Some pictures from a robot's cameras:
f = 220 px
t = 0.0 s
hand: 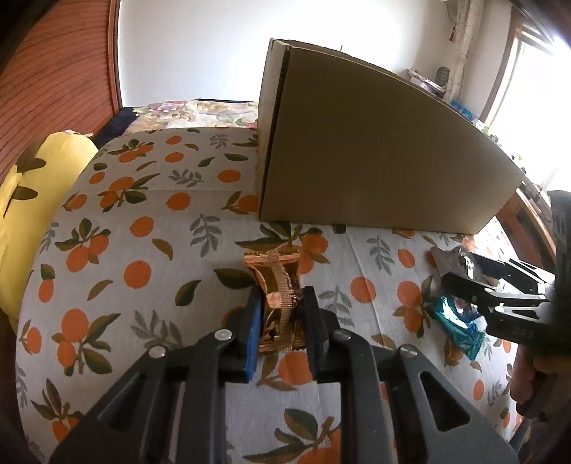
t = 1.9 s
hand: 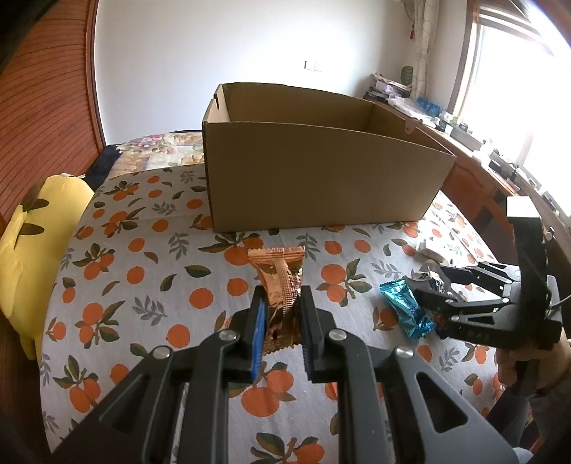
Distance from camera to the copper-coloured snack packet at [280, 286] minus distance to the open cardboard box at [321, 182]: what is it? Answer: about -95 millimeters
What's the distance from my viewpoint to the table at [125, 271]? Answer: about 176 millimeters
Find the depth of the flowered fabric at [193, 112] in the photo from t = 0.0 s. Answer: about 811 millimeters
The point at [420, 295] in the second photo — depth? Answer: about 180 millimeters
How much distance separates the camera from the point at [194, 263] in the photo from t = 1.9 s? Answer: about 198 millimeters
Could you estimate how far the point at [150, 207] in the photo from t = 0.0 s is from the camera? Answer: about 153 millimeters
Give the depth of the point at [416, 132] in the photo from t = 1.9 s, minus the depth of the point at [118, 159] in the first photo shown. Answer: 88 millimeters
